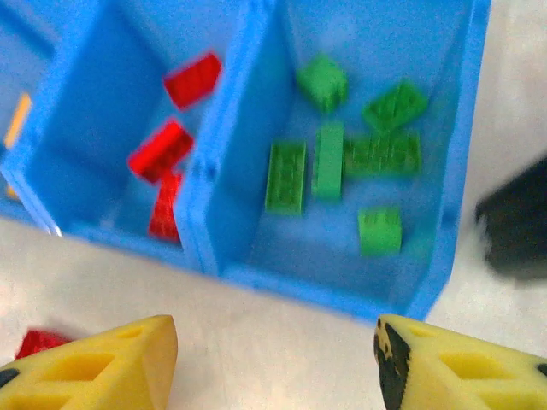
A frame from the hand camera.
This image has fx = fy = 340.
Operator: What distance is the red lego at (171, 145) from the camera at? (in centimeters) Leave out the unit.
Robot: 33
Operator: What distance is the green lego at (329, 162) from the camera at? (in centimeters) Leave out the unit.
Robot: 29
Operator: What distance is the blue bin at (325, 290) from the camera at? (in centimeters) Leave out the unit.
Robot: 24
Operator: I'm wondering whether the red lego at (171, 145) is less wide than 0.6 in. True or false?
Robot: False
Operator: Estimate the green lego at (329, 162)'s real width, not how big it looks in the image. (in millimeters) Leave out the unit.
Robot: 23
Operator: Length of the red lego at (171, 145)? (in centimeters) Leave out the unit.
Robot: 6
